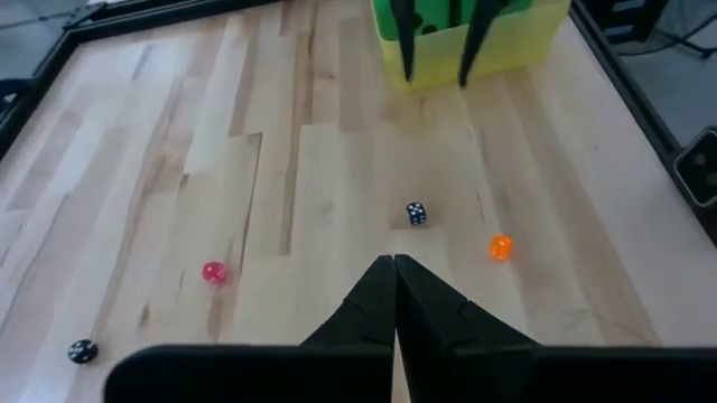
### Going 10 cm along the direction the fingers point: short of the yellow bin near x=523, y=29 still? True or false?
True

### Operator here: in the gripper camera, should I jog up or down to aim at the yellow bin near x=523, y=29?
Up

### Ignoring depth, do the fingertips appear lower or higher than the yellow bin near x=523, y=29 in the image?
Lower

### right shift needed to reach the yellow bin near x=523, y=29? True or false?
True

